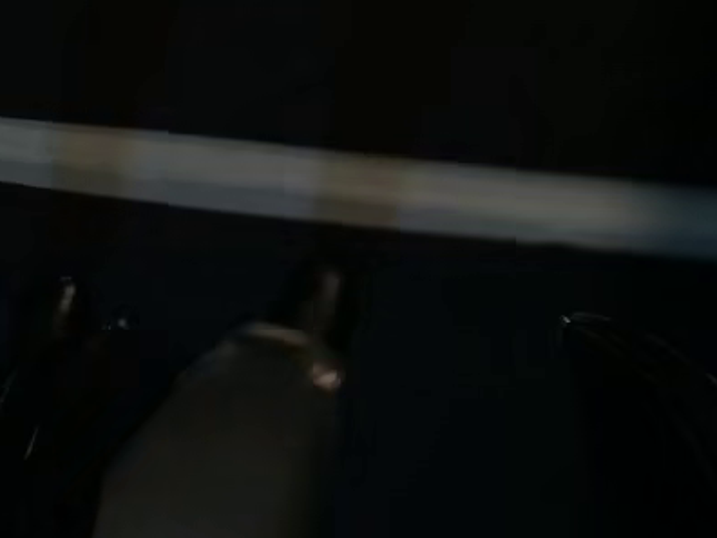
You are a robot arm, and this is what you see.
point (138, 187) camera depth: 59.3 centimeters
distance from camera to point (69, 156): 59.8 centimeters
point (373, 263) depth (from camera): 58.4 centimeters
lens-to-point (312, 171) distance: 58.2 centimeters
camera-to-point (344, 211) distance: 58.2 centimeters
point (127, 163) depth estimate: 59.4 centimeters
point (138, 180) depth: 59.4 centimeters
